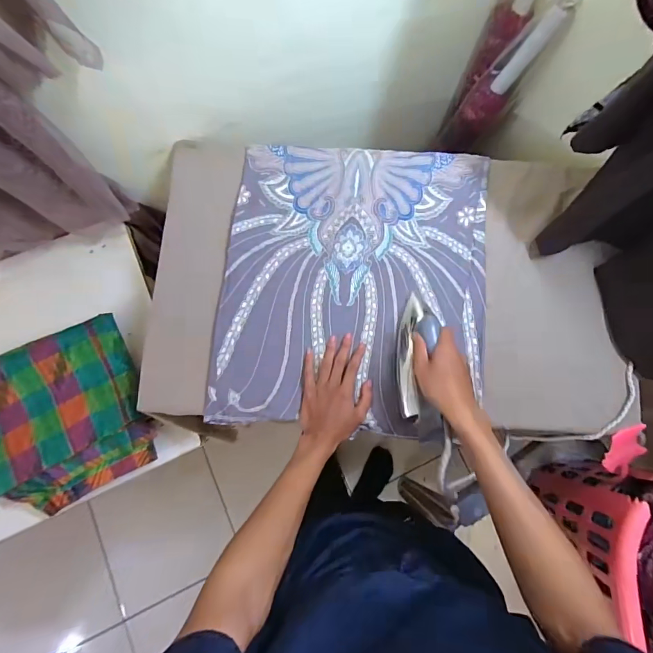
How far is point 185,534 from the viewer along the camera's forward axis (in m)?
1.489

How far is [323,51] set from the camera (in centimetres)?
70.7

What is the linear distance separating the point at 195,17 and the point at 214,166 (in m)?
0.215

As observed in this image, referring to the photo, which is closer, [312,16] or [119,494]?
[312,16]

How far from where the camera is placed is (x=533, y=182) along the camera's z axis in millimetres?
696

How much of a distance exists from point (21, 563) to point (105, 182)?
1489 millimetres

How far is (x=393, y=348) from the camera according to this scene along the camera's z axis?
63.0cm

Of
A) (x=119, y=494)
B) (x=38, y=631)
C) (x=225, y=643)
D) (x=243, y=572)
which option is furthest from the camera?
(x=38, y=631)

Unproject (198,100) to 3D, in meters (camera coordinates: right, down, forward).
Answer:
(-0.202, -0.369, 0.658)

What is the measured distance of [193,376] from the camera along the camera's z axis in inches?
26.12

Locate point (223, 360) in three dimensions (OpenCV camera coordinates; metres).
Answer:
(-0.155, 0.051, 0.643)

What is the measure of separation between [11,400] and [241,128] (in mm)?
609

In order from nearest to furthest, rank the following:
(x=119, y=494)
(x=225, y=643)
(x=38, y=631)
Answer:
(x=225, y=643) < (x=119, y=494) < (x=38, y=631)

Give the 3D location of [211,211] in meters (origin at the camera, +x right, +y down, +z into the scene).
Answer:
(-0.193, -0.201, 0.709)

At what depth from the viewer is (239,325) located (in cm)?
65.7

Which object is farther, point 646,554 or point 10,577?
point 10,577

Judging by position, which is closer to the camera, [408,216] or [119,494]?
[408,216]

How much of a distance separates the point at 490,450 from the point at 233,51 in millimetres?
698

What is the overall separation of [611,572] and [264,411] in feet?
1.819

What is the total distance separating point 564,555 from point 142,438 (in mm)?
633

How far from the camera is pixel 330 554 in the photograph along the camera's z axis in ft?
1.817

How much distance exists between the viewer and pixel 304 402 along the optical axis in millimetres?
615

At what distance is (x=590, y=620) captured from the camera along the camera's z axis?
1.153ft
